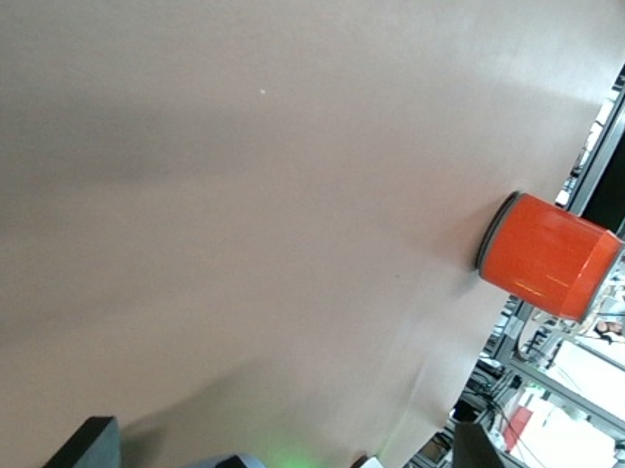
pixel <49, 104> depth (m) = 0.259
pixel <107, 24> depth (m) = 0.264
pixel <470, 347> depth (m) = 1.412
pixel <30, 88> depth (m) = 0.249
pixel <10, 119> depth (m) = 0.248
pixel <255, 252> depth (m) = 0.447
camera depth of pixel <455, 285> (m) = 1.009
